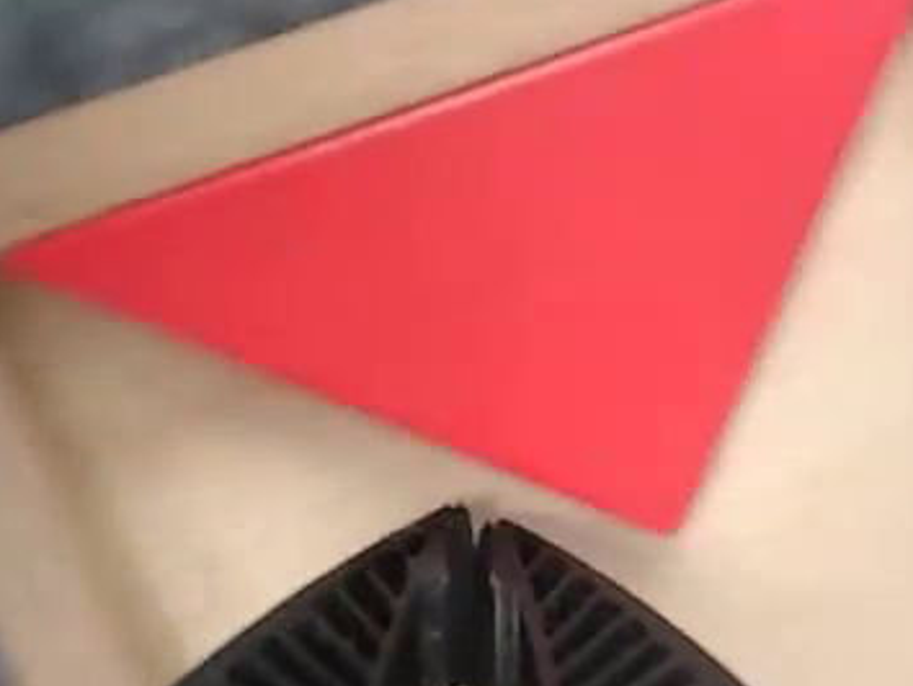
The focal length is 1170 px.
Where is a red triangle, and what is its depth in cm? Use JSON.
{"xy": [511, 287], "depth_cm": 12.3}
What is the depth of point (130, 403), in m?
0.12
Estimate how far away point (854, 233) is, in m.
0.14
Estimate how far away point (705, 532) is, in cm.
13.7
